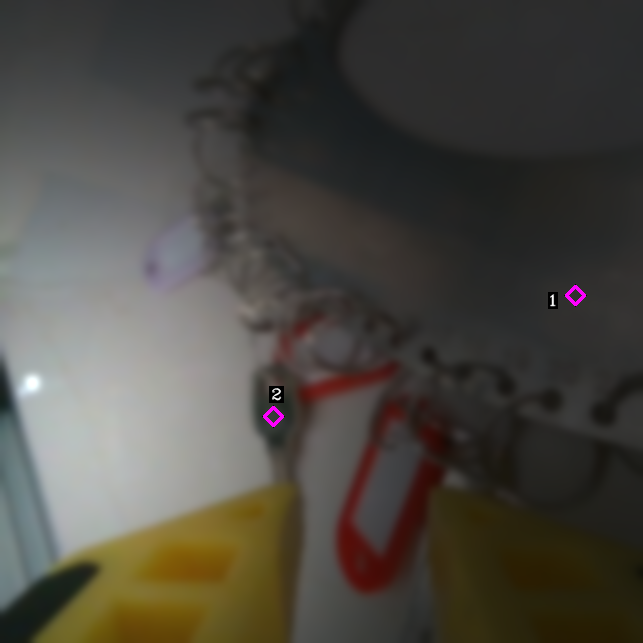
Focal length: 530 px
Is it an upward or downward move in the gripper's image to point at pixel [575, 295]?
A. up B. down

A

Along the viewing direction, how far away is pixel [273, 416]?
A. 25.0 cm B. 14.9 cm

B

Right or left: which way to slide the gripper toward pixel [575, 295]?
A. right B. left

A

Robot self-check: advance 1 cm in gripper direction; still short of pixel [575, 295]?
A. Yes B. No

A

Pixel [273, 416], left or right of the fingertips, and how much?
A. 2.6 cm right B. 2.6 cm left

B

